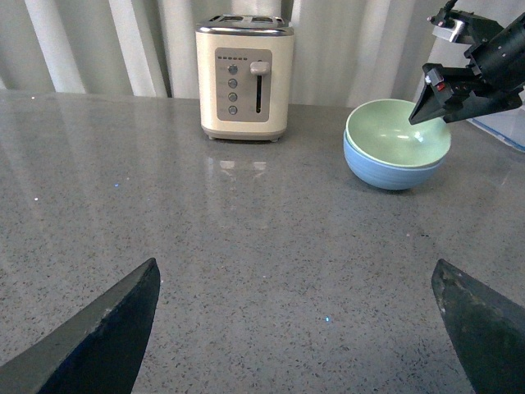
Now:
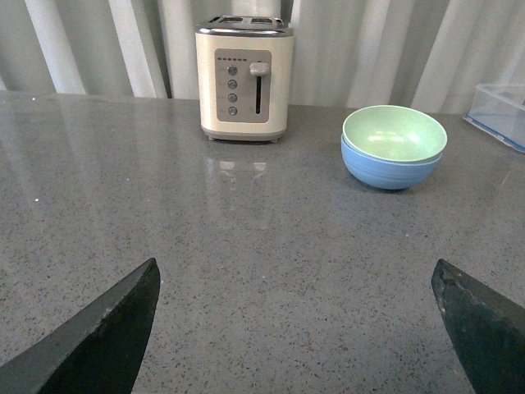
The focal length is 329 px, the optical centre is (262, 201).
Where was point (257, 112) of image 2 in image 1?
[258, 112]
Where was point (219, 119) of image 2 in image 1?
[219, 118]
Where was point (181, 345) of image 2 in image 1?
[182, 344]
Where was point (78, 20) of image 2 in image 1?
[78, 19]
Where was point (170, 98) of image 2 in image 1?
[170, 97]
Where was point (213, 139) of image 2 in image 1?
[213, 139]
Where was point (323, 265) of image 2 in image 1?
[324, 265]
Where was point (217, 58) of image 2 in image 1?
[218, 57]
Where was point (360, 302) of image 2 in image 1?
[361, 302]
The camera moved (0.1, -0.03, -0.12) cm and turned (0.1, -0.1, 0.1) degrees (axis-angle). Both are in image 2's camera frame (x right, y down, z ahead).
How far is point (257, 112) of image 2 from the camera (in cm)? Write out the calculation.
Match in image 1: (258, 112)
Lens distortion: small
With the camera's turn undone = (258, 112) rotated by (-0.1, 0.1, -0.1) degrees = (258, 113)
Parallax in x = 258 - 257 = 1 px, too small to triangulate
Estimated depth ≈ 52.6 cm
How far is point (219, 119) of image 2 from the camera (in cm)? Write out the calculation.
Match in image 1: (219, 118)
Lens distortion: small
With the camera's turn undone = (219, 118) rotated by (-0.1, 0.1, -0.1) degrees = (219, 119)
Parallax in x = 219 - 219 = 0 px, too small to triangulate
Estimated depth ≈ 53.3 cm
